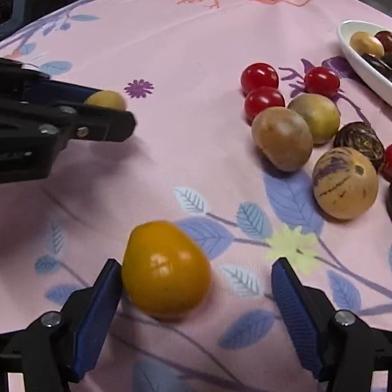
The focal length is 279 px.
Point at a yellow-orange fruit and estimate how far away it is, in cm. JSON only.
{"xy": [166, 267], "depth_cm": 10.3}
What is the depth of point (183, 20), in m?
0.308
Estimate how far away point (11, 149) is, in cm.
7.5
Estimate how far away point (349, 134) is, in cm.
16.8
